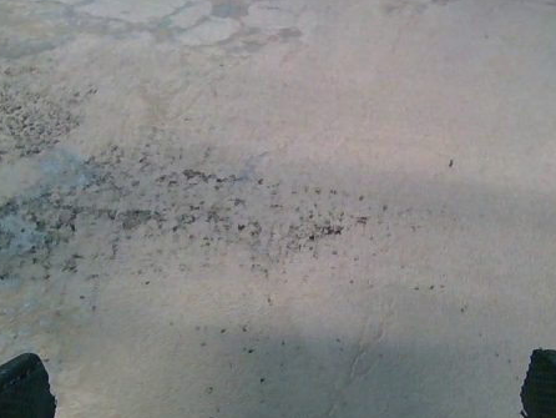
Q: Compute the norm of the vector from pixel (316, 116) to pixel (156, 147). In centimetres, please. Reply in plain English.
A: Measured point to point, pixel (316, 116) and pixel (156, 147) are 8.7 centimetres apart.
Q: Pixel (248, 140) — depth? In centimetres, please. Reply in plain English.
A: Seen from the camera, pixel (248, 140) lies at a depth of 24.9 centimetres.
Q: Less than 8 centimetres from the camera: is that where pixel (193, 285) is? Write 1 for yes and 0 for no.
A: 0
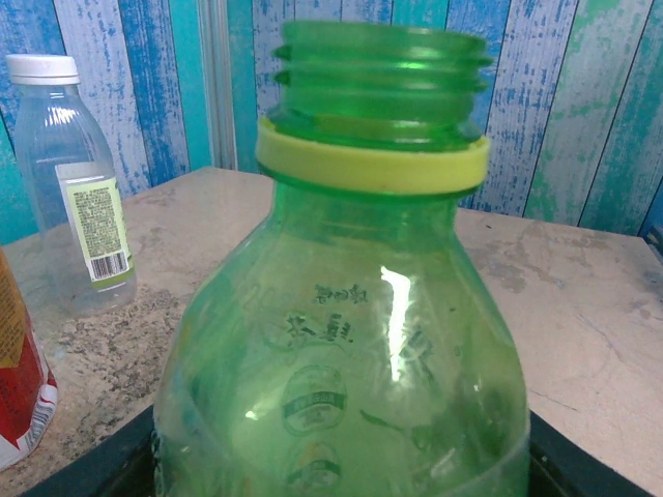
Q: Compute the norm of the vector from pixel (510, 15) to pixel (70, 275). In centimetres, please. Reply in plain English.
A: Measured point to point, pixel (510, 15) and pixel (70, 275) are 60.6 centimetres apart.
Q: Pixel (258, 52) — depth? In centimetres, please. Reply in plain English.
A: Seen from the camera, pixel (258, 52) lies at a depth of 70.4 centimetres.
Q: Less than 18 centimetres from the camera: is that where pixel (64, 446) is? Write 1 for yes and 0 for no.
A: 0
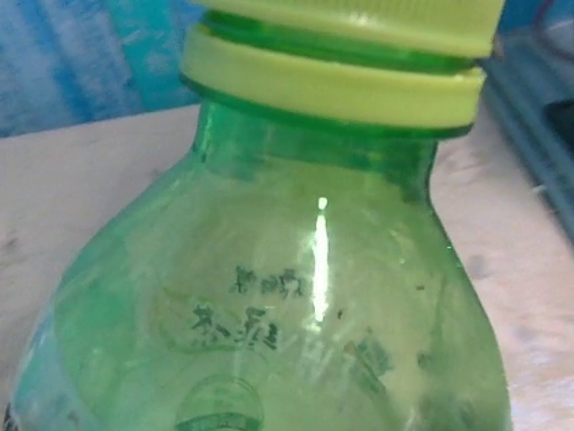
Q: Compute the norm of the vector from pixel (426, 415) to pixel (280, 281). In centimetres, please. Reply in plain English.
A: Measured point to point, pixel (426, 415) and pixel (280, 281) are 2.3 centimetres apart.
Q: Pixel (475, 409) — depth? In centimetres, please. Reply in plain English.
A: Seen from the camera, pixel (475, 409) lies at a depth of 6.6 centimetres.
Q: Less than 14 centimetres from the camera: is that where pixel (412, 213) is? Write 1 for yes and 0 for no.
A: 1
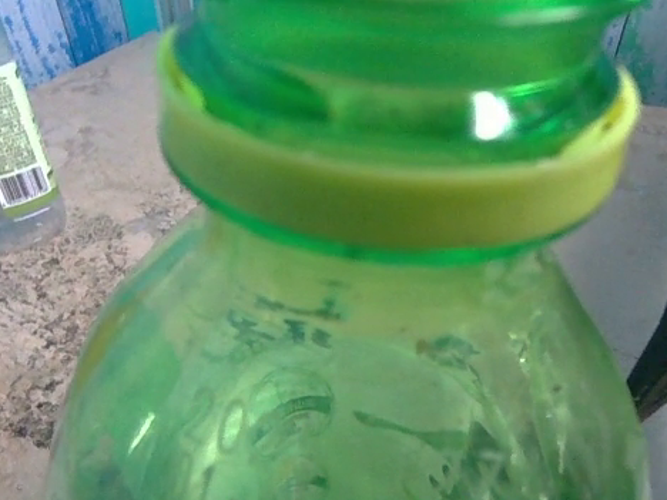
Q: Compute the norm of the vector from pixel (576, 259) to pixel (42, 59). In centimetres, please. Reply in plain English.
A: Measured point to point, pixel (576, 259) and pixel (42, 59) are 57.3 centimetres apart.
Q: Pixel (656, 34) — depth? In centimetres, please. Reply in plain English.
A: Seen from the camera, pixel (656, 34) lies at a depth of 57.2 centimetres.
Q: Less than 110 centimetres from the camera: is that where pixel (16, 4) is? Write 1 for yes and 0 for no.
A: 1
